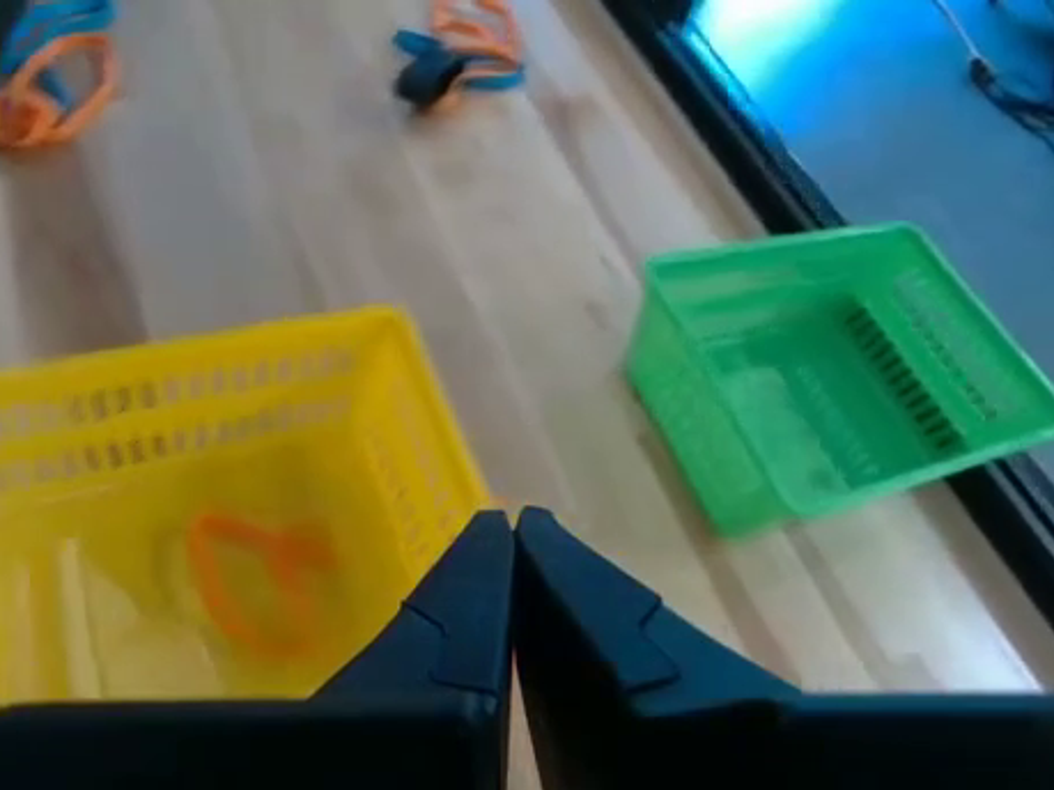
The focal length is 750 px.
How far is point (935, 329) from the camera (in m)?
0.327
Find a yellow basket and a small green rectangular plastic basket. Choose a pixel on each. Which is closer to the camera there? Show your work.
Yellow basket: at (166, 515), depth ≈ 24.7 cm
Small green rectangular plastic basket: at (834, 380), depth ≈ 34.8 cm
Depths: 24.7 < 34.8
Closer: yellow basket
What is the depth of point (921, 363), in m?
0.333
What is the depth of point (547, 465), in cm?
29.5
